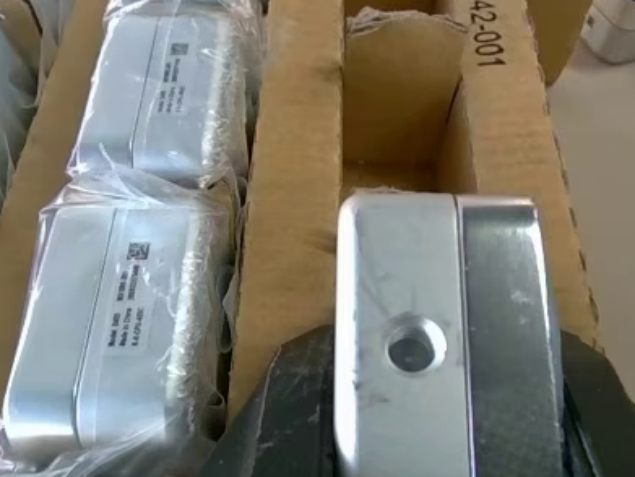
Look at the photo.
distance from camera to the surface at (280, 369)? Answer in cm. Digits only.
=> 8
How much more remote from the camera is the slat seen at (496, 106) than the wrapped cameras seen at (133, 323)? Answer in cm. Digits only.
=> 5
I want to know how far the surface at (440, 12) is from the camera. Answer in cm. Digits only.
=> 17
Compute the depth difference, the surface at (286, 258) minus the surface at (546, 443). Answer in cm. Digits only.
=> 5
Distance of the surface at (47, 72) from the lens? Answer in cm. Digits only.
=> 14
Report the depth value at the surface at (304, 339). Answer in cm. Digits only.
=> 9
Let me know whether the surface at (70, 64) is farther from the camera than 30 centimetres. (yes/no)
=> no
